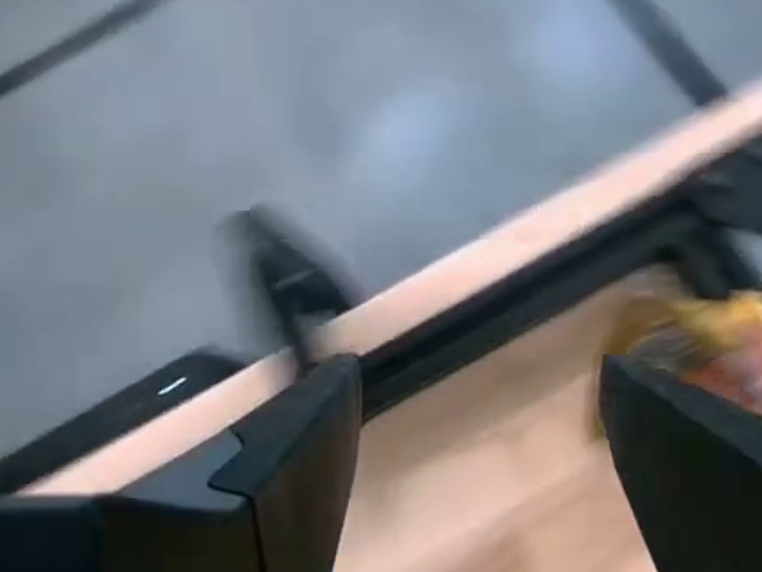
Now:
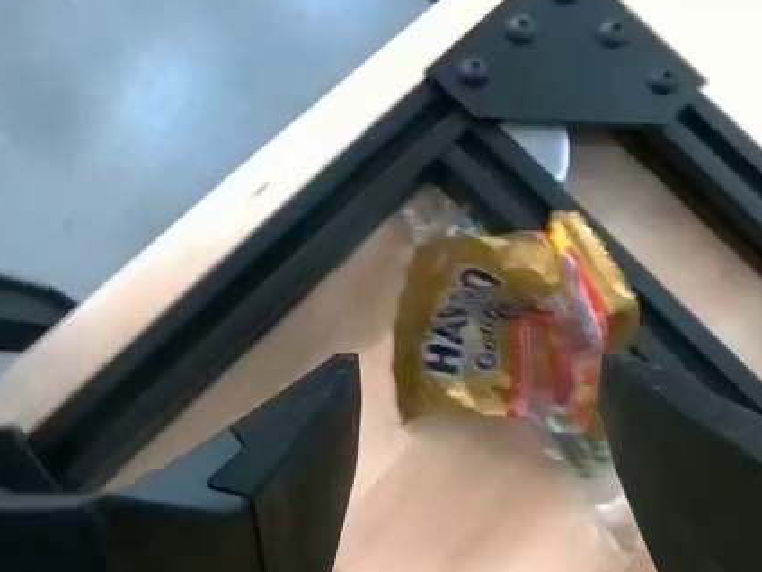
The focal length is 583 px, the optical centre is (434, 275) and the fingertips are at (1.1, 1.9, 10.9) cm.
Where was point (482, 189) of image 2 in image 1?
[701, 274]
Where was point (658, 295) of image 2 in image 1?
out of view
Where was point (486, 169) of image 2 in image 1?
[709, 260]
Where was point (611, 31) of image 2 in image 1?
out of view
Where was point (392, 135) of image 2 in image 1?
[641, 221]
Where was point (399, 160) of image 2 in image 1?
[639, 241]
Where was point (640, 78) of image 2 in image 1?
out of view
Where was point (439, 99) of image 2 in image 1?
[683, 200]
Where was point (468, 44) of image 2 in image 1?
[722, 161]
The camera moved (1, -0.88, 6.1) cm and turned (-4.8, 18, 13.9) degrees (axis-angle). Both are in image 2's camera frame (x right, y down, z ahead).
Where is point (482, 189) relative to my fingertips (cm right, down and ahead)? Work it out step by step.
Same point in image 1: (701, 274)
Lens distortion: small, but the parallax is too slight for a reliable depth
Depth by eye: about 17.8 cm
Right of the camera = (x - centre x) * depth / focal length = (482 - 434) * 17.8 / 583 = 1.5 cm
Down from the camera = (y - centre y) * depth / focal length = (189 - 275) * 17.8 / 583 = -2.6 cm
From the fingertips = (right, down, depth) - fingertips = (1.5, -2.6, 17.8) - (1.1, 1.9, 10.9) = (0.4, -4.5, 6.9) cm
Between the fingers? no
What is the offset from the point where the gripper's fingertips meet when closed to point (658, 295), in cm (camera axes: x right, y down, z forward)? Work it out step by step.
Same point in image 1: out of view, so can't triangulate
Depth by eye: about 17.6 cm
Right of the camera = (x - centre x) * depth / focal length = (658 - 434) * 17.6 / 583 = 6.8 cm
Down from the camera = (y - centre y) * depth / focal length = (295 - 275) * 17.6 / 583 = 0.6 cm
From the fingertips = (right, down, depth) - fingertips = (6.8, 0.6, 17.6) - (1.1, 1.9, 10.9) = (5.7, -1.3, 6.7) cm
Between the fingers? no
